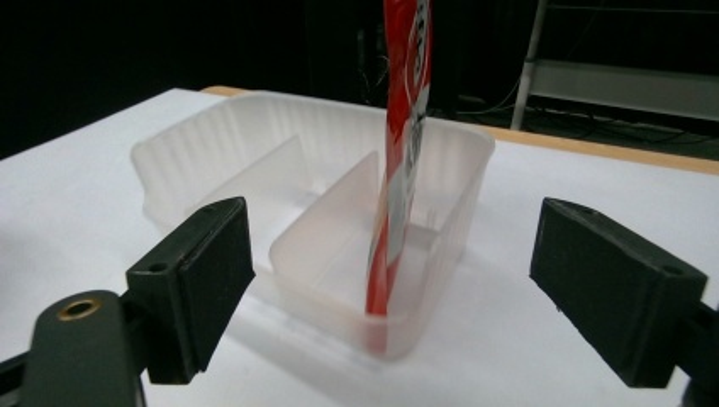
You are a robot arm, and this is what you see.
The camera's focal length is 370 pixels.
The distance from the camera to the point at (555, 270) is 0.090 m.
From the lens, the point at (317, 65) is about 1.546 m away.
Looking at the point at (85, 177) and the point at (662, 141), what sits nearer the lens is the point at (85, 177).
